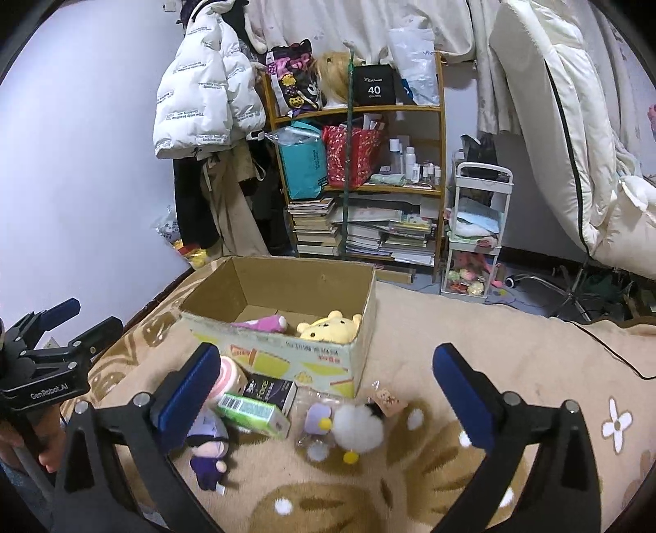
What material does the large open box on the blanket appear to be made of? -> It appears to be made of cardboard.
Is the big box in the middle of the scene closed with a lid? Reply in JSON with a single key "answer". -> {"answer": "no"}
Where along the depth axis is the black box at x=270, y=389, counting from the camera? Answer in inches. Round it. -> 12in
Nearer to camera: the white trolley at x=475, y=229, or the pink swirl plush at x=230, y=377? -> the pink swirl plush
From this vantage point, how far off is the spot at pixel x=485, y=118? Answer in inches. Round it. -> 29in
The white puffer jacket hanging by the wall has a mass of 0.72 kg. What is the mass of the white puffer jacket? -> The white puffer jacket has a mass of 0.72 kg.
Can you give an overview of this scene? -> A large open box holding a couple of plush toys sits on a beige patterned blanket, with more toys and small packages in front of it. Behind it are a shelf packed with bags, bottles and papers, a small white cart, and a white puffer jacket hanging by the wall. Black gripper parts with blue pads reach in from the lower edges.
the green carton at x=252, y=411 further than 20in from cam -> no
